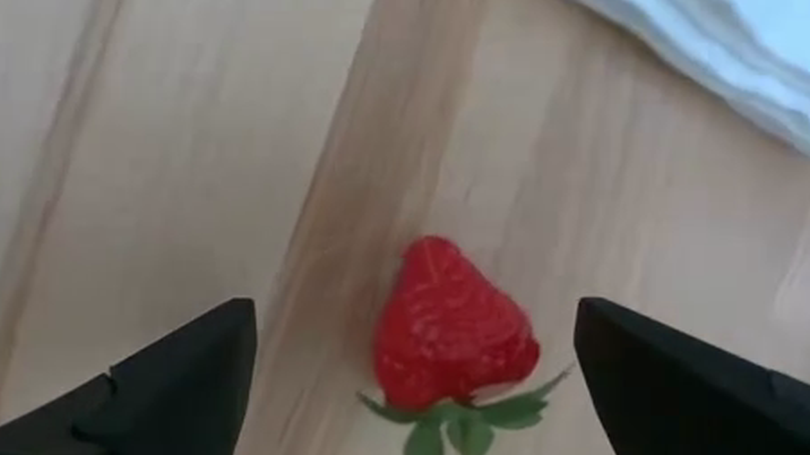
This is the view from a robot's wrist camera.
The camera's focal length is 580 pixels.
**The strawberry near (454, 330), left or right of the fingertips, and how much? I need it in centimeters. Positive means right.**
+0.5

